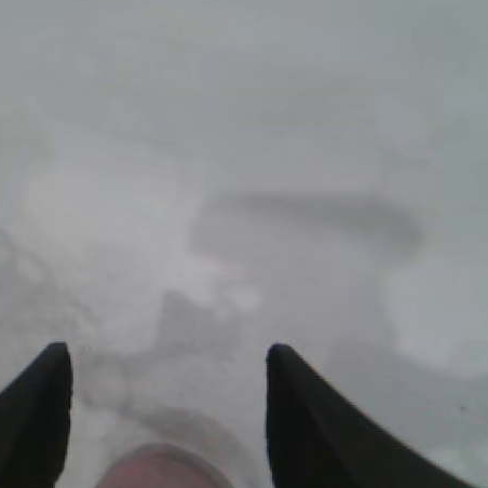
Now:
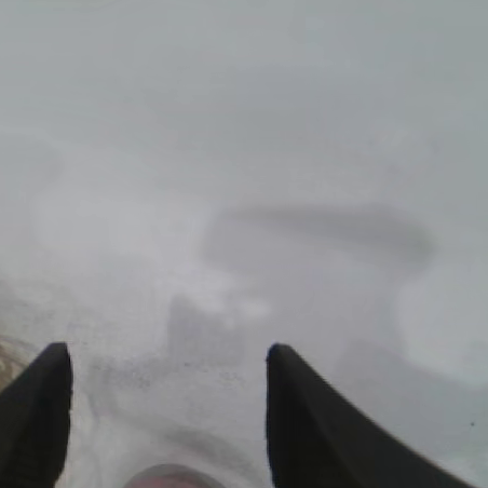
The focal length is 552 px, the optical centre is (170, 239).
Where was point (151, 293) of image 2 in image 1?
[140, 281]
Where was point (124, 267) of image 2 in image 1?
[114, 256]
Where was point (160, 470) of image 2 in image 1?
[148, 451]
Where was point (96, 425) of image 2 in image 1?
[86, 409]
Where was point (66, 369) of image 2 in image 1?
on the gripper
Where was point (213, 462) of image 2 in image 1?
[199, 443]
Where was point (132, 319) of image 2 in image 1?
[121, 306]
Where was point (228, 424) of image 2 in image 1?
[214, 408]
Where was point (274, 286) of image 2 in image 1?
[259, 276]
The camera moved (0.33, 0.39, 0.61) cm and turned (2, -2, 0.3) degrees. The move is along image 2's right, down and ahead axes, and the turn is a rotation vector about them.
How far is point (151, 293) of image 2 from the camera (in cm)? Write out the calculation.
In image 1: (140, 281)
Lens distortion: small
Corrected for the turn = (140, 281) rotated by (-2, 2, -0.3) degrees = (160, 300)
Parallax in x = 160 - 151 = 9 px, too small to triangulate
Estimated depth ~ 23.1 cm
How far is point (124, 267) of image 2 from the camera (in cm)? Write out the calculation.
In image 1: (114, 256)
Lens distortion: small
Corrected for the turn = (114, 256) rotated by (-2, 2, -0.3) degrees = (133, 275)
Parallax in x = 133 - 124 = 9 px, too small to triangulate
Estimated depth ~ 23.5 cm
